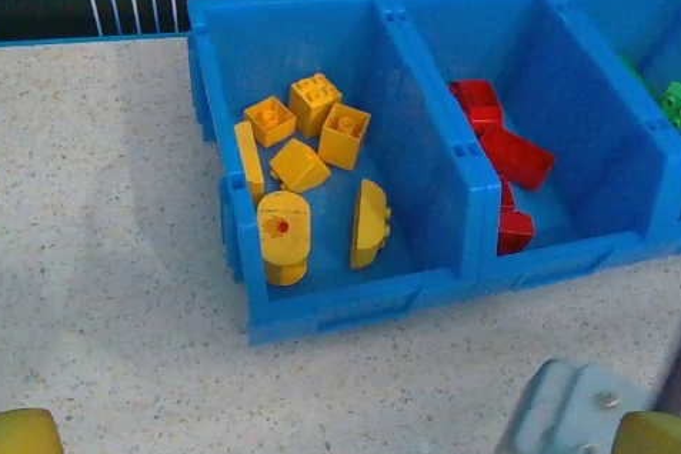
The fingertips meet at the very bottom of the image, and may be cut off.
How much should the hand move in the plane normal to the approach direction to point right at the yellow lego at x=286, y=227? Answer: Left 0.035m and down 0.102m.
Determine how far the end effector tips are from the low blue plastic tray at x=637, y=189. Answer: 0.391m.
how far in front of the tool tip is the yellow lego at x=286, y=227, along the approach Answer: 0.290m.
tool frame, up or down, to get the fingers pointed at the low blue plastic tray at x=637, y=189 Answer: Down.
